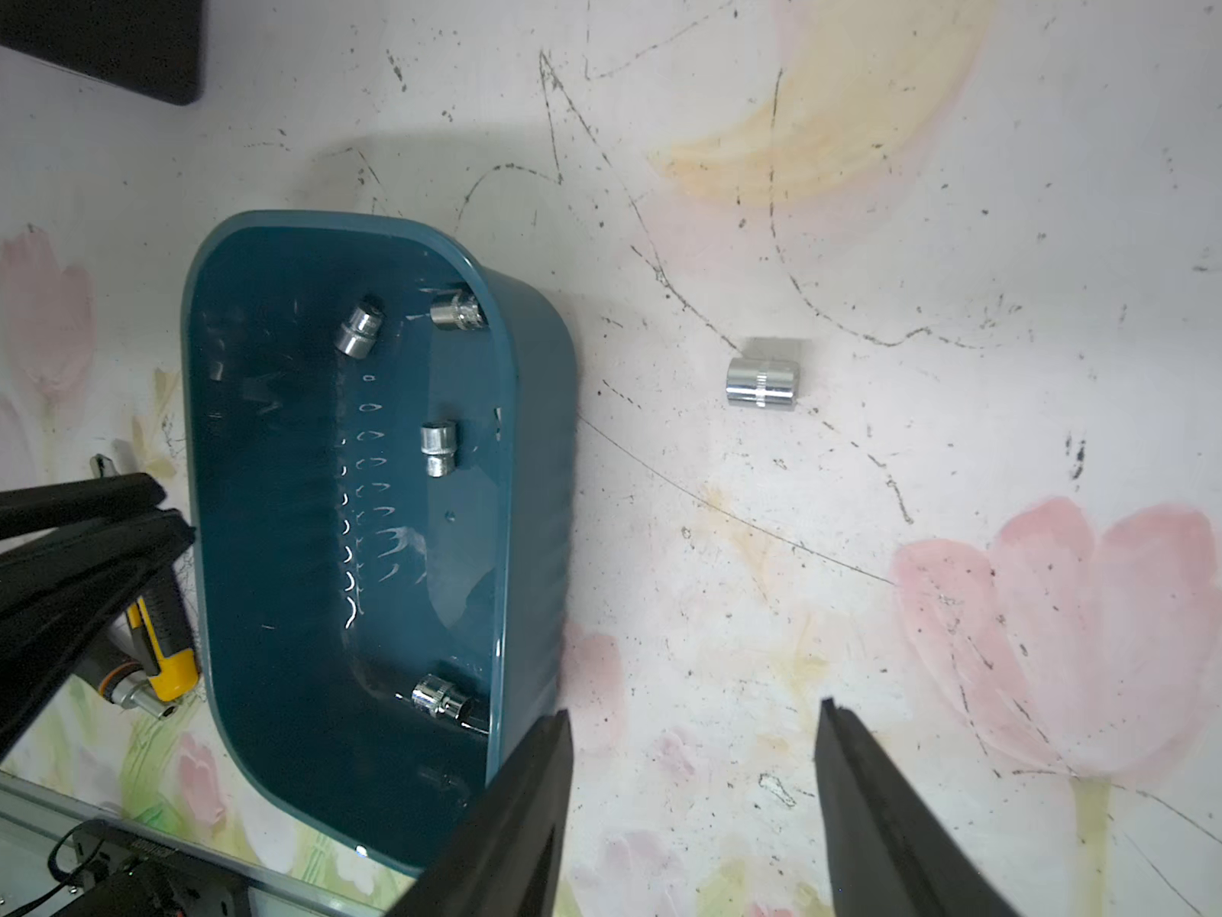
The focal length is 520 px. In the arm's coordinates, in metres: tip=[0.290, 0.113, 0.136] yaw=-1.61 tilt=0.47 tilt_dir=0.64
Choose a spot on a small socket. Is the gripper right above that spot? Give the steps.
Small socket: pixel (438, 434)
Where the gripper would land: (782, 548)
Gap right in the image ~ -0.165 m
Gap up in the image ~ 0.041 m
Image right, in the arm's axes = (cos(yaw), sin(yaw)) = (cos(-1.61), sin(-1.61)) = (-0.039, -0.999)
Image up, in the arm's axes = (-sin(yaw), cos(yaw)) = (0.999, -0.039)
Move = gap right * image right + gap up * image up = -0.165 * (-0.039, -0.999) + 0.041 * (0.999, -0.039) = (0.047, 0.163) m
New position = tip + move = (0.290, 0.113) + (0.047, 0.163) = (0.337, 0.276) m
Length of the move = sqrt(0.047**2 + 0.163**2) = 0.170 m
Lined up (within 0.02 m)? 0.170 >= 0.02, so no
